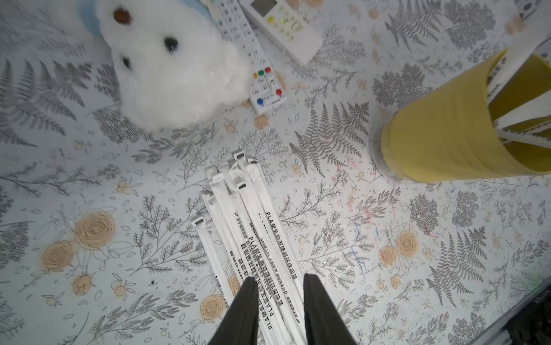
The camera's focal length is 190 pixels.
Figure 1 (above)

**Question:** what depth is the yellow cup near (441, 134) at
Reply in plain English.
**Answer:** Depth: 198 mm.

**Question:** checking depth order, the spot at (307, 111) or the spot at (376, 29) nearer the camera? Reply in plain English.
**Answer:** The spot at (307, 111) sits closer.

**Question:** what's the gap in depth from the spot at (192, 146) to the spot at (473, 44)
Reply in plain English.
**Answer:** Roughly 140 mm farther from the camera.

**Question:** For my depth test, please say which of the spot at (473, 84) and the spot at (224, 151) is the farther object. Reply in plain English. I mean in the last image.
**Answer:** Probably the spot at (224, 151).

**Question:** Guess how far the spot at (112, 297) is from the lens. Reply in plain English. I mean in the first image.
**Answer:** Looks like 219 mm.

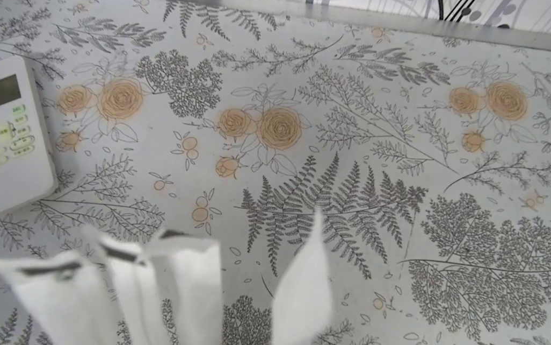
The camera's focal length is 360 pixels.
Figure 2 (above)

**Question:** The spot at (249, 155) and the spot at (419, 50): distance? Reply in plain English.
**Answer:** Around 194 mm, point to point.

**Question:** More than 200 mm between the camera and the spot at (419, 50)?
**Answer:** Yep

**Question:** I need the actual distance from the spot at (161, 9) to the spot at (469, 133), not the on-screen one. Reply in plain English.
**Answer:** Close to 315 mm.

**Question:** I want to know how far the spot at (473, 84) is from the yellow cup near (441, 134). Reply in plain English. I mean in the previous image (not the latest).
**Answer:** Approximately 46 mm.

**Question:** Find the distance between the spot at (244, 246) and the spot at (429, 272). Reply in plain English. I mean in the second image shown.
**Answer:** Best guess: 148 mm.

